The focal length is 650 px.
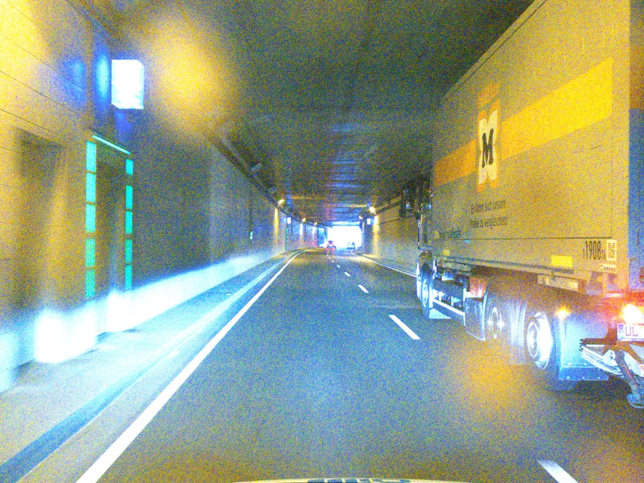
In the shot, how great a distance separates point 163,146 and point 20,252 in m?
5.78

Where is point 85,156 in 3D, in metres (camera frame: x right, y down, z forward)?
(-2.72, -0.93, 7.51)

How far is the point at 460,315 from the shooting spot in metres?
10.2

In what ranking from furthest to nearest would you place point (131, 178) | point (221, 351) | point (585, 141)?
point (131, 178) > point (221, 351) > point (585, 141)

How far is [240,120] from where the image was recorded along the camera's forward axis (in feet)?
58.8

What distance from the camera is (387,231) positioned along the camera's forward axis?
5323 centimetres

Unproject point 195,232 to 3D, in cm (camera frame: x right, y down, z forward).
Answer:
(-282, -19, 1444)

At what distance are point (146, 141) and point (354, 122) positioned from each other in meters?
9.13

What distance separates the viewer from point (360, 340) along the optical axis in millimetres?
9919

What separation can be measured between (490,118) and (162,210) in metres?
5.79

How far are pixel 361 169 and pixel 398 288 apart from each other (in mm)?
10503

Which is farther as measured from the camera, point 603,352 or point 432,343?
point 432,343

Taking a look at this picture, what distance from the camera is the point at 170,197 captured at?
465 inches

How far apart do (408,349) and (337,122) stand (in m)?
10.2

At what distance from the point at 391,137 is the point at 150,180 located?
11.6 m

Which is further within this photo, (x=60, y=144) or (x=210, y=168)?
(x=210, y=168)

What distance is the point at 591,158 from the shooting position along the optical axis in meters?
5.57

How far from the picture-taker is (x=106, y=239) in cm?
815

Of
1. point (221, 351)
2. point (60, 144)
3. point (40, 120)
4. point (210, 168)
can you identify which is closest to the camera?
point (40, 120)

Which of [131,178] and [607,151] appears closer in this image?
[607,151]

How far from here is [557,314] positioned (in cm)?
652

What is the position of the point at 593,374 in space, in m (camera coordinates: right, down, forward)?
(2.42, 1.14, 5.79)

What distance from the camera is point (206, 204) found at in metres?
15.9
